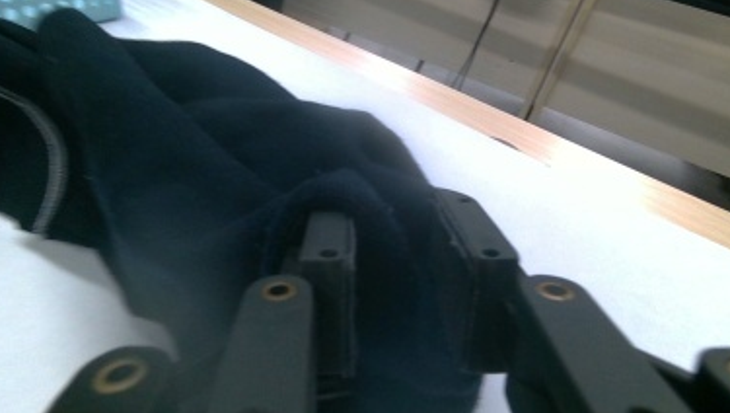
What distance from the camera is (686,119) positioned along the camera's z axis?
127.6 cm

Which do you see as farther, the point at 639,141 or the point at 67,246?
the point at 639,141

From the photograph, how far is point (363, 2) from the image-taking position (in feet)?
5.09

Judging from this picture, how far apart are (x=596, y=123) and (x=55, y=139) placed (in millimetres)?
1525

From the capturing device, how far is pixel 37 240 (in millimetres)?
222

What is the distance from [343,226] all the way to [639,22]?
1.47m

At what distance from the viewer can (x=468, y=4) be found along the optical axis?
138.7cm

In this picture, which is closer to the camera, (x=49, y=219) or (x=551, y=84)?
(x=49, y=219)

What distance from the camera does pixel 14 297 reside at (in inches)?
7.77

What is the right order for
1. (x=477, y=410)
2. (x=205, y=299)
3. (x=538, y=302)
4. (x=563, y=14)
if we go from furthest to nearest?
1. (x=563, y=14)
2. (x=477, y=410)
3. (x=205, y=299)
4. (x=538, y=302)

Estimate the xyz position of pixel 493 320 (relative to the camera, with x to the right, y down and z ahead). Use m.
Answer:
(0.024, 0.022, 0.081)

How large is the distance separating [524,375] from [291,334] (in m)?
0.04

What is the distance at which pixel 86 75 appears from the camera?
0.570ft

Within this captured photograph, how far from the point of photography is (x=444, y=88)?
0.50 metres

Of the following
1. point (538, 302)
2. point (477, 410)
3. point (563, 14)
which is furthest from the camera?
point (563, 14)

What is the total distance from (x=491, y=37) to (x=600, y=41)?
12.77 inches

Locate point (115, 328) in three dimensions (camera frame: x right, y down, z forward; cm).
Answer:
(-11.7, 5.7, 19.6)

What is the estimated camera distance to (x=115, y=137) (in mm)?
165

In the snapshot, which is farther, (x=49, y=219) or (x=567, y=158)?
(x=567, y=158)

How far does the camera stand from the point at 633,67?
4.172 ft

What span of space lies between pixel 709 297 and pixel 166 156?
0.34 metres

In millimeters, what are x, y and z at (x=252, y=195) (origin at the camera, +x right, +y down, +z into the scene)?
(-42, -4, 155)

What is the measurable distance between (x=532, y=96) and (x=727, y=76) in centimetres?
50.7
